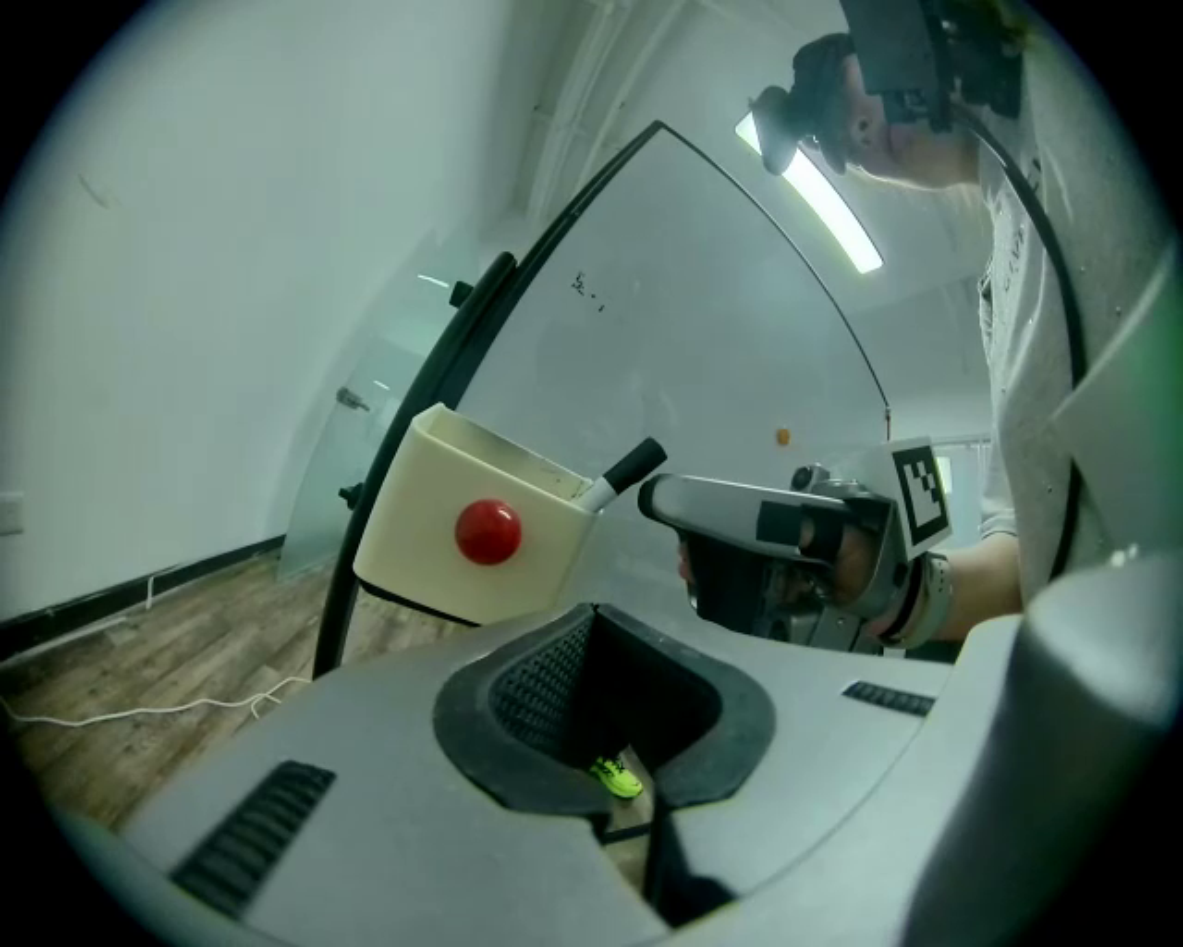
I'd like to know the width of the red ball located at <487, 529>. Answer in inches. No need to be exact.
~1 inch
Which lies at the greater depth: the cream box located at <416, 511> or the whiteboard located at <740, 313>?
The whiteboard
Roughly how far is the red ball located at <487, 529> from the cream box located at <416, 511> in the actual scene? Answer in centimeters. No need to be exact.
~4 centimeters
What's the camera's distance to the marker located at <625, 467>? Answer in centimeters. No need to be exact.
~17 centimeters
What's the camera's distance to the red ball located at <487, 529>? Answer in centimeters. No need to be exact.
~12 centimeters
